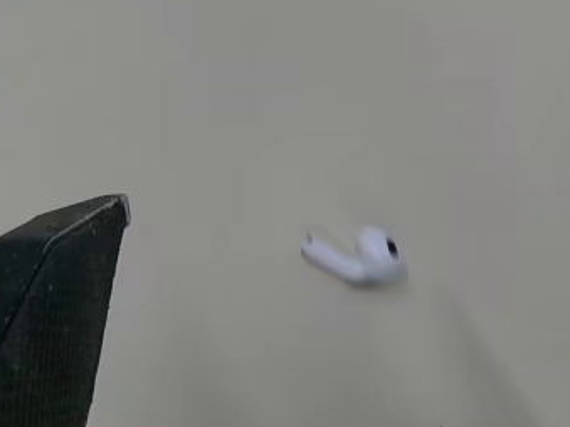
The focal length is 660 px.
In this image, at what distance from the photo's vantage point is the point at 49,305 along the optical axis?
0.075 m

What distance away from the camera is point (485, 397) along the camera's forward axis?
0.183m

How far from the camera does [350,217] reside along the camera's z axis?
0.205 m

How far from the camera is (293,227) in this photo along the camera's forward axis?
20.1 centimetres

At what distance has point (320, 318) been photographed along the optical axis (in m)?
0.189

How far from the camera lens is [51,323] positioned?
7.5cm

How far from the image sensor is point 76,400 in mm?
83

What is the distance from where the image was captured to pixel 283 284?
0.191 metres
